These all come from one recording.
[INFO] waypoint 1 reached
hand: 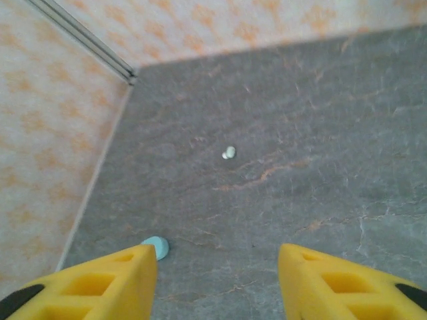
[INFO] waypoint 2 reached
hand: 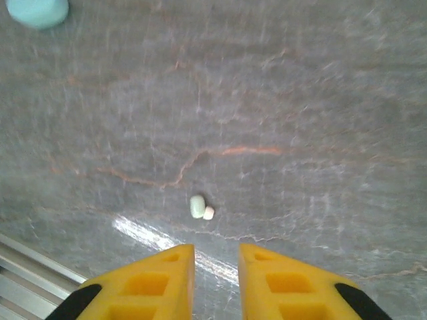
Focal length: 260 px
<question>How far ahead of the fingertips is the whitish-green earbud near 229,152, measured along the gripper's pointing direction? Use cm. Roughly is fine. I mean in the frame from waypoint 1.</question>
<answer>37 cm</answer>
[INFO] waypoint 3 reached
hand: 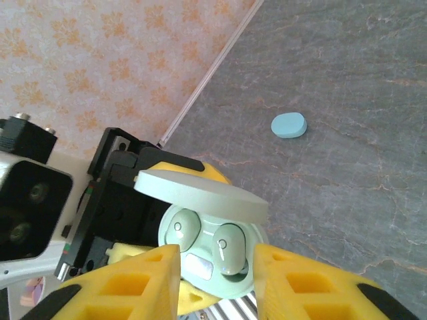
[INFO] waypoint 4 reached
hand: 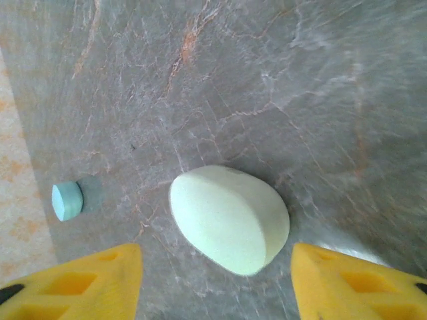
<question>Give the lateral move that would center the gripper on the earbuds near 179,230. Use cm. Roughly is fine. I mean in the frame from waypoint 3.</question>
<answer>2 cm to the left</answer>
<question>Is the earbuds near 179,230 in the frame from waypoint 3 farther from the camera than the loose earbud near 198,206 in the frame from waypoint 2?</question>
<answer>no</answer>
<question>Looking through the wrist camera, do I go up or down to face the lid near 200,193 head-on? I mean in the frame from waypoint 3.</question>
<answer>up</answer>
